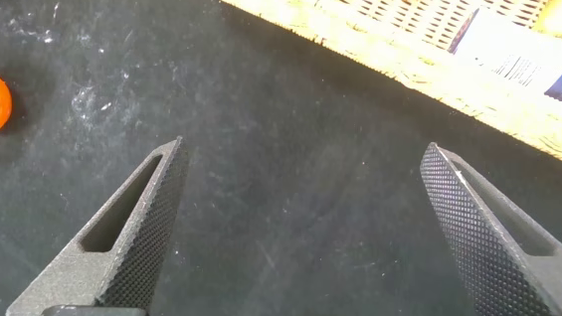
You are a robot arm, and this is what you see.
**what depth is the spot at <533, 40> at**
The spot at <533, 40> sits about 8.3 inches away.

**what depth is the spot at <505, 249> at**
The spot at <505, 249> sits about 3.2 inches away.

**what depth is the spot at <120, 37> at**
The spot at <120, 37> sits about 12.7 inches away.

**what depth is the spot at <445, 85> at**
The spot at <445, 85> sits about 9.3 inches away.

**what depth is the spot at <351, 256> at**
The spot at <351, 256> sits about 10.5 inches away.

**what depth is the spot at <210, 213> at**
The spot at <210, 213> sits about 11.4 inches away.

